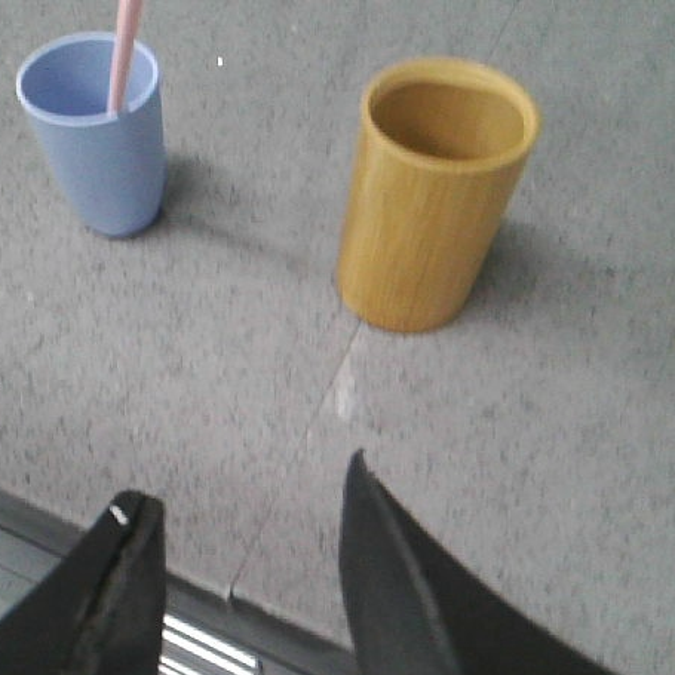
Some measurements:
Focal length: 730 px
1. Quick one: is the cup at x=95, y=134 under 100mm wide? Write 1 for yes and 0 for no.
1
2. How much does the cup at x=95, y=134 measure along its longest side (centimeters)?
11.7cm.
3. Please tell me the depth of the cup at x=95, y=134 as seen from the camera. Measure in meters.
0.388m.
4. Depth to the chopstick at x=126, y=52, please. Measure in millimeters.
343mm.
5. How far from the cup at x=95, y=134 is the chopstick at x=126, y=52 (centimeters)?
5.6cm.
